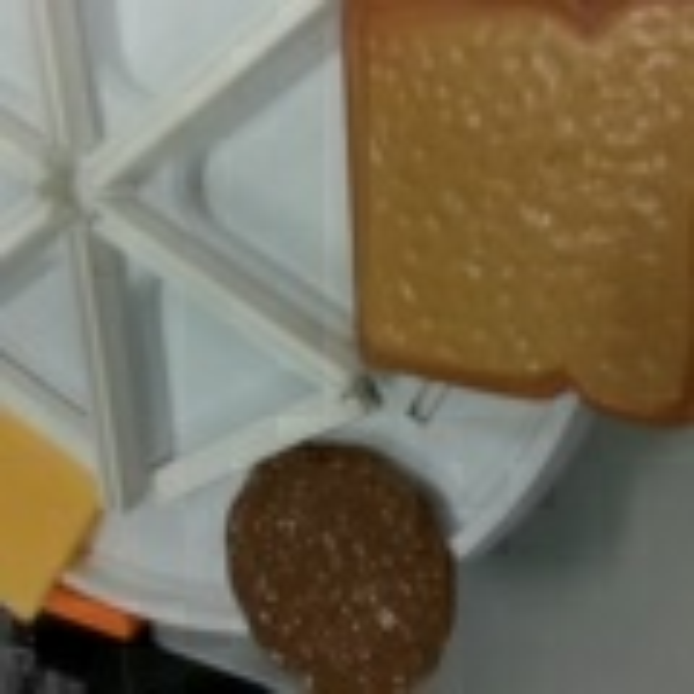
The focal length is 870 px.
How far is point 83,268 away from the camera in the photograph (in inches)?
8.92

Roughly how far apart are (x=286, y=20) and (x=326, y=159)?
3.4cm

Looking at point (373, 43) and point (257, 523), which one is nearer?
point (373, 43)

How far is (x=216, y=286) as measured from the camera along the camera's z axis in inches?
8.28

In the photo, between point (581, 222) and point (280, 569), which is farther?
point (280, 569)

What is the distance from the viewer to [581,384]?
0.177m

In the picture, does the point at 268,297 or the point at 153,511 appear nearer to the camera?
the point at 268,297

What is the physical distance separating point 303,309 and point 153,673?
0.885ft

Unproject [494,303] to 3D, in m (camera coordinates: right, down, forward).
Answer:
(0.025, -0.015, 0.182)

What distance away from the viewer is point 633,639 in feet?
1.036

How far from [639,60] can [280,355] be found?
0.328 feet

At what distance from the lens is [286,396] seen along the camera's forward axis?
237 mm

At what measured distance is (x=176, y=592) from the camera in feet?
0.899

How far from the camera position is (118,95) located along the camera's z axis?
219 millimetres

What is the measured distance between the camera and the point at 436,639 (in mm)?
224

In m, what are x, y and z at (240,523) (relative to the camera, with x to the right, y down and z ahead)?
(-0.039, 0.043, 0.251)

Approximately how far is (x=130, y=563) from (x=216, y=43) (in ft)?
0.533

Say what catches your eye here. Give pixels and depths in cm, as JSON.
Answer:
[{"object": "bread slice", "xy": [529, 193], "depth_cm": 17.0}, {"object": "patty", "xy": [344, 563], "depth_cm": 23.6}]
